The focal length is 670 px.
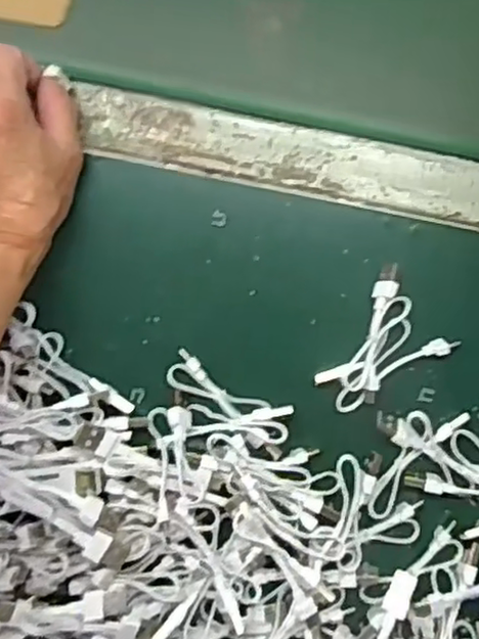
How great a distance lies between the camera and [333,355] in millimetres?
403

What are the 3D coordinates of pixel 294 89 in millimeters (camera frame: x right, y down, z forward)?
(36, -149, 415)

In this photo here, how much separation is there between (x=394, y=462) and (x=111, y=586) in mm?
165

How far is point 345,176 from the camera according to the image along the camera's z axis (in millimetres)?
407

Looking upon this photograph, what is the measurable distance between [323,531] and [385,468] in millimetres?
48

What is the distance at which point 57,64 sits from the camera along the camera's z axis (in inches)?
15.89

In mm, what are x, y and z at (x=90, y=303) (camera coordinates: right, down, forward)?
(-85, -12, 410)

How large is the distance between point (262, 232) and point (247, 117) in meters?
0.076

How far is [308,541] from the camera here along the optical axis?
1.293 feet

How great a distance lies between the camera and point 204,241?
405 millimetres

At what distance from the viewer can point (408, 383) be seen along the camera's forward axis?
0.403m

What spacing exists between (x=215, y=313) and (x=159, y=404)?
0.061 m

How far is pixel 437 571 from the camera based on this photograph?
1.307 feet

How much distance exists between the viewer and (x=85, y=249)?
410mm

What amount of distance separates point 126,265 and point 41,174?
72 millimetres

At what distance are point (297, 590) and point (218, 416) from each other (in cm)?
10.0

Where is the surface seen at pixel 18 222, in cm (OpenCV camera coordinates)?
(-11.6, -5.4, 37.2)

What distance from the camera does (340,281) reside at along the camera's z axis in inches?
15.91
